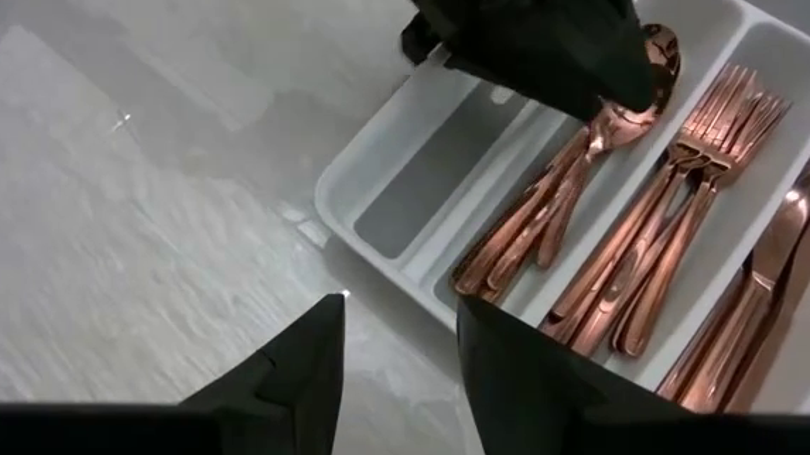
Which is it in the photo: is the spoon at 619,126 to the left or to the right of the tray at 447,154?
right

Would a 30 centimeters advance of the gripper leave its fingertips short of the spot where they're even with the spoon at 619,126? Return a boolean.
False

